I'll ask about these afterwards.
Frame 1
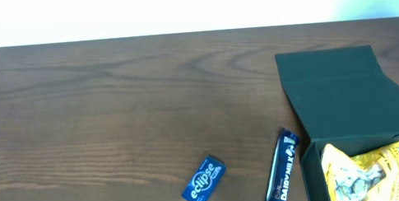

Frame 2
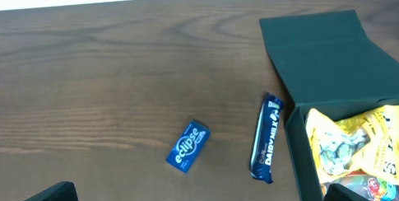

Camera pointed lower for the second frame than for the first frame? Yes
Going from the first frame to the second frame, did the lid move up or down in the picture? Up
